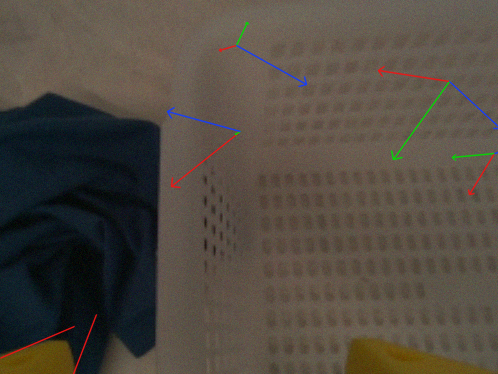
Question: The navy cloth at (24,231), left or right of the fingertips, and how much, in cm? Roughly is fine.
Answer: Looks like 11 cm to the left.

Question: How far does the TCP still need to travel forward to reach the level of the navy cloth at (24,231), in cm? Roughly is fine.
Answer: About 12 cm along the axis.

